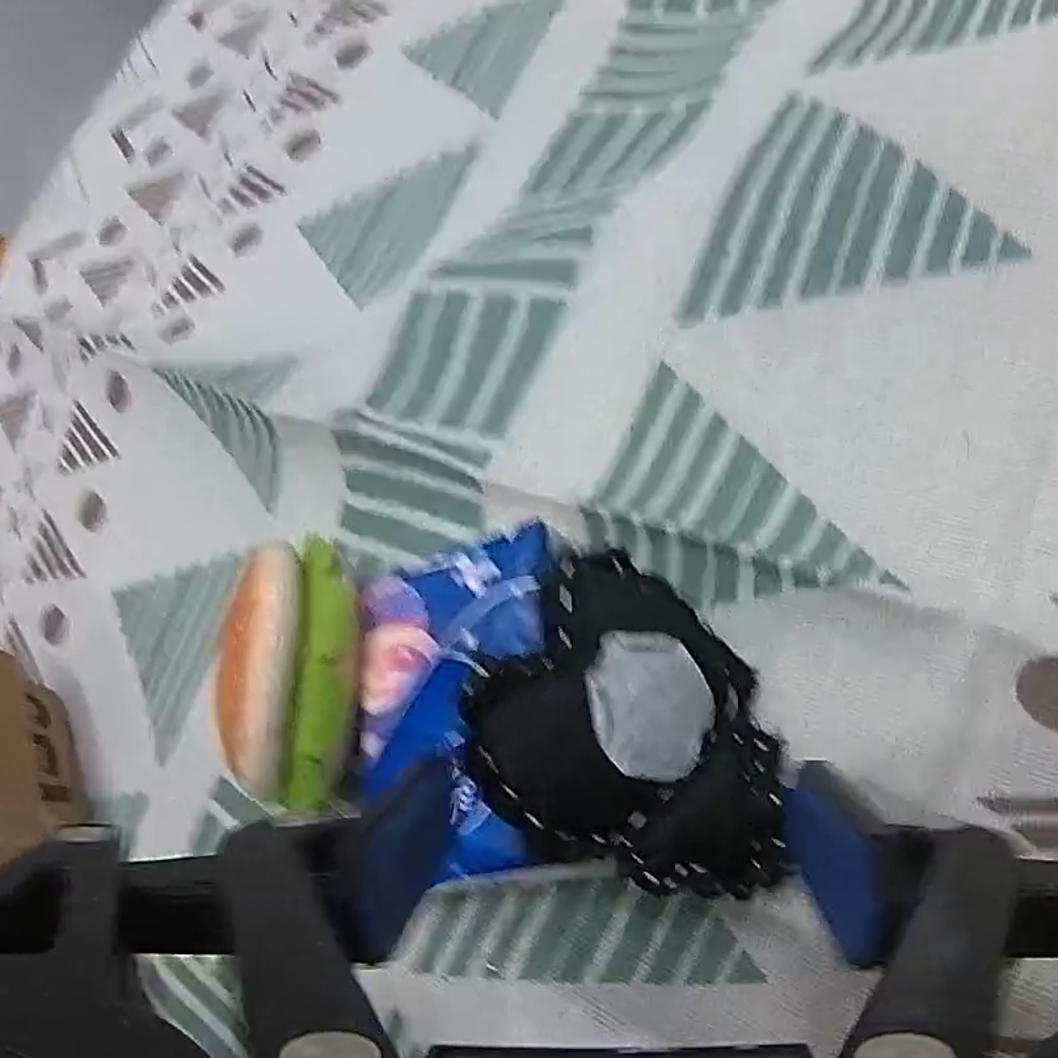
How wide is the black stitched plush at (x=631, y=726), for grasping purposes? Reply in plain English. Somewhere near 57 mm.
What's the depth to the tablecloth at (x=985, y=71)? Reply in plain English. I'd estimate 207 mm.
The black stitched plush at (x=631, y=726) is how far from the camera? Reply in plain English. 161 mm from the camera.
